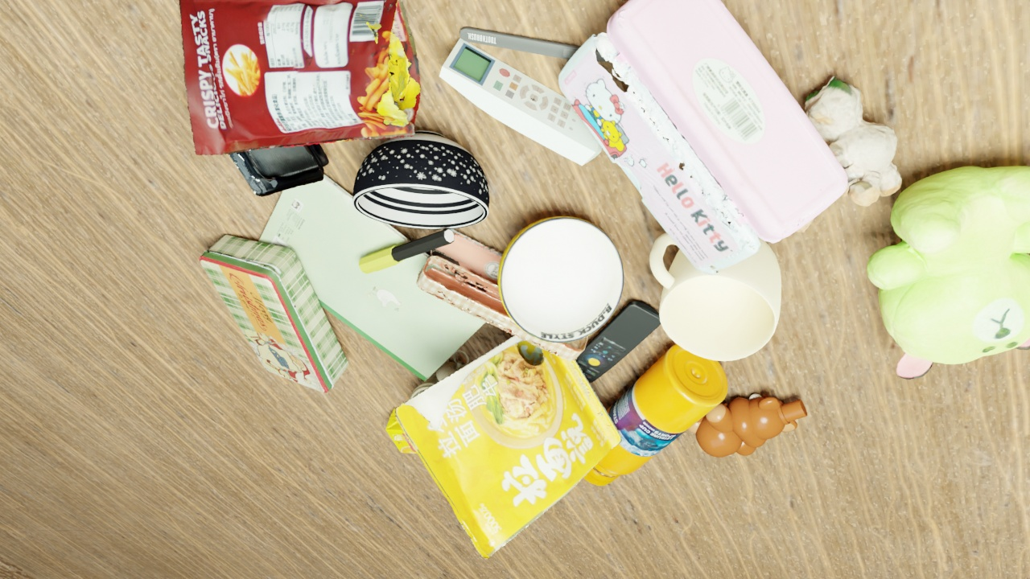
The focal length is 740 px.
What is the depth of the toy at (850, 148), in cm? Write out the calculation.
Edge pixels: (830, 78), (890, 195)
Real size across the view: about 9.9 cm
Size in the image = sqrt((890 - 830)^2 + (195 - 78)^2) = 131 px
Distance = focal length * real size / size in the image = 740 * 9.9 / 131 = 55.9 cm
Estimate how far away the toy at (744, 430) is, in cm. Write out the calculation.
Edge pixels: (703, 451), (798, 399)
Real size across the view: about 12.0 cm
Size in the image = sqrt((798 - 703)^2 + (451 - 399)^2) = 108 px
Distance = focal length * real size / size in the image = 740 * 12.0 / 108 = 82.2 cm
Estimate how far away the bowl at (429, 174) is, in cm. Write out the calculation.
Edge pixels: (353, 187), (489, 187)
Real size across the view: about 12.2 cm
Size in the image = 489 - 353 = 136 px
Distance = focal length * real size / size in the image = 740 * 12.2 / 136 = 66.4 cm
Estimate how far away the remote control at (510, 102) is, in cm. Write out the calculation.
Edge pixels: (444, 62), (601, 151)
Real size across the view: about 14.8 cm
Size in the image = sqrt((601 - 444)^2 + (151 - 62)^2) = 180 px
Distance = focal length * real size / size in the image = 740 * 14.8 / 180 = 60.8 cm
